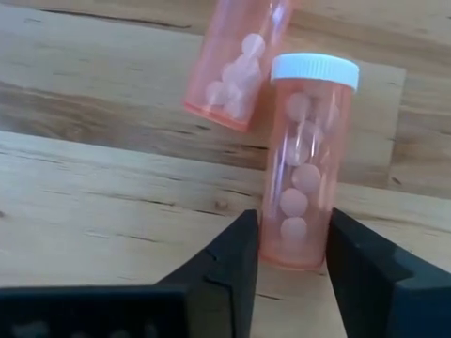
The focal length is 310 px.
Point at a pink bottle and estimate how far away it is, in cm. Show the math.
Position in the image: (302, 161)
Edges: (300, 268), (317, 53)
Size in pixels = sqrt((317 - 300)^2 + (268 - 53)^2) = 216 px
Real size: about 6.5 cm
Distance = focal length * real size / size in pixels = 310 * 6.5 / 216 = 9.3 cm
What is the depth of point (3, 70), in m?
0.103
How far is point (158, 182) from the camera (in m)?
0.106
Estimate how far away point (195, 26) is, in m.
0.103
